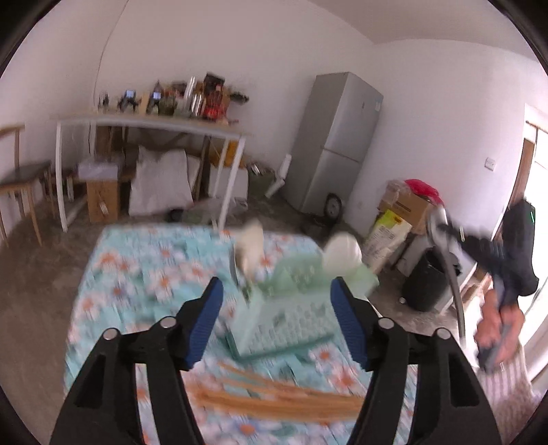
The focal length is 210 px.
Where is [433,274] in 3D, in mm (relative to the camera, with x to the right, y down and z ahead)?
(1089, 301, 1110)

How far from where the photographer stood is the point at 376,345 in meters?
0.062

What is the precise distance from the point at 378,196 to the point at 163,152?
205.3 cm

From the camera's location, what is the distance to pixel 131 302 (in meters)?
0.242

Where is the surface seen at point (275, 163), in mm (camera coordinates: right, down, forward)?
(16, -750, 2282)

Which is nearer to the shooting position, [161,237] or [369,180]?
[161,237]

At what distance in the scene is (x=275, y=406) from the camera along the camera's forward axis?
0.187 metres

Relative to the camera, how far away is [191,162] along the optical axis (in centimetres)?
144.6

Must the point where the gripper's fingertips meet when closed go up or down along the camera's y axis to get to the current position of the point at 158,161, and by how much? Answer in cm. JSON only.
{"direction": "up", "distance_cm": 51.5}

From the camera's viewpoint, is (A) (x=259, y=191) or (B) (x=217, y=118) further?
(A) (x=259, y=191)

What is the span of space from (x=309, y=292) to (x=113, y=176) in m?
1.320

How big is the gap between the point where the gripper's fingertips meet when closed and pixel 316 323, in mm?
165

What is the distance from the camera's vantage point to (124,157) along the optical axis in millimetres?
1116

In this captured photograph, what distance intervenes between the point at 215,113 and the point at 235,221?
2.698 feet

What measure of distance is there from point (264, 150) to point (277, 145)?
165 mm

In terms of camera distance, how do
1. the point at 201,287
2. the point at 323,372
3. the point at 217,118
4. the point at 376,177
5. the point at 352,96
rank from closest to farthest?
the point at 323,372 → the point at 201,287 → the point at 217,118 → the point at 352,96 → the point at 376,177

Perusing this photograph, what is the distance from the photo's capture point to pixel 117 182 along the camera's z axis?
1.003 metres

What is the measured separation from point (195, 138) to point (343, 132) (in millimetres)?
1439

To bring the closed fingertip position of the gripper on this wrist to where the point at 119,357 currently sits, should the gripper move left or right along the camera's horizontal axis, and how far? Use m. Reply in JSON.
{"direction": "left", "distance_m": 0.052}

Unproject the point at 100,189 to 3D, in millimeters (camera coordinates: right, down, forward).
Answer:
(-1069, -254, 954)

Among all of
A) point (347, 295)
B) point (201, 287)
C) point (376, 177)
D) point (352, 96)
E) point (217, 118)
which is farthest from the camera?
point (376, 177)

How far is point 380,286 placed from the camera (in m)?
1.370

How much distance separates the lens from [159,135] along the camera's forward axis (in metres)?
1.629

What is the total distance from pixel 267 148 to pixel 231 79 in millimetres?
857

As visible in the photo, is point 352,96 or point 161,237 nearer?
point 161,237

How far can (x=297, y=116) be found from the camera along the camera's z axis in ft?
6.832

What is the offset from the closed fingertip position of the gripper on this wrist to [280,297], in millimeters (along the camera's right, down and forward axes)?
(7, 27, 57)
